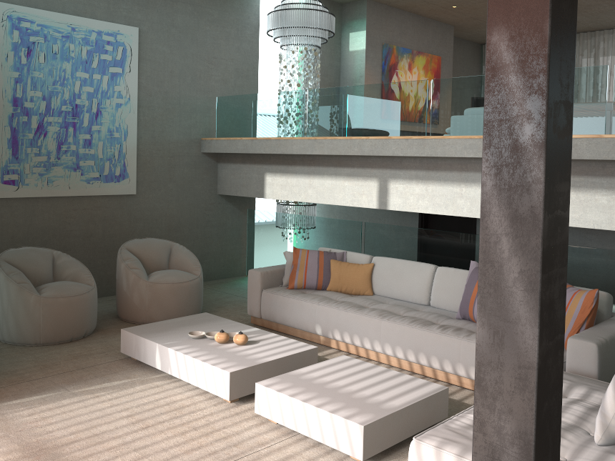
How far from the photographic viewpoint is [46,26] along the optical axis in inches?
264

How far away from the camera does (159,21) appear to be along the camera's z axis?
7.76 meters

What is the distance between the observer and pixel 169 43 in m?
7.90

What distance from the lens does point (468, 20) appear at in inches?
445

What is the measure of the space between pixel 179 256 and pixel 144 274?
0.57 metres

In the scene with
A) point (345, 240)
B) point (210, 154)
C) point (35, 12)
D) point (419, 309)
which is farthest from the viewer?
point (210, 154)

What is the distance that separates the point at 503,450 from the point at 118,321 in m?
5.84

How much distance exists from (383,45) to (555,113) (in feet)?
31.5

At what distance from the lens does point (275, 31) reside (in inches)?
351

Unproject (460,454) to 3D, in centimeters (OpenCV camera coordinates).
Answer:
(69, 101, 299)

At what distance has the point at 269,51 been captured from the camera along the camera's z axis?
9.33 metres

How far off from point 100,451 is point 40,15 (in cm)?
493

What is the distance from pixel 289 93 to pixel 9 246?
359 centimetres

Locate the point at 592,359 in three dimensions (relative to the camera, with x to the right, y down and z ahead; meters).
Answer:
(1.85, 0.84, 4.25)

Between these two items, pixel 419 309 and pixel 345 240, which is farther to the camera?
pixel 345 240

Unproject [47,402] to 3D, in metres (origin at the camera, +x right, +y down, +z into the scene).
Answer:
(-1.80, 1.19, 4.43)

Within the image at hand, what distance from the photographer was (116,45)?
7330 millimetres

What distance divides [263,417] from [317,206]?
565 cm

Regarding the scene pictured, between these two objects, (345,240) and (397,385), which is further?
(345,240)

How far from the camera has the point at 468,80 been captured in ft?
19.4

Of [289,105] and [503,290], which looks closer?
[503,290]

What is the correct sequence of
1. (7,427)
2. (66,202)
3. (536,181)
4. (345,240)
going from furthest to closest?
(345,240), (66,202), (7,427), (536,181)

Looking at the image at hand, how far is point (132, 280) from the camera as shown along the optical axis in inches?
253
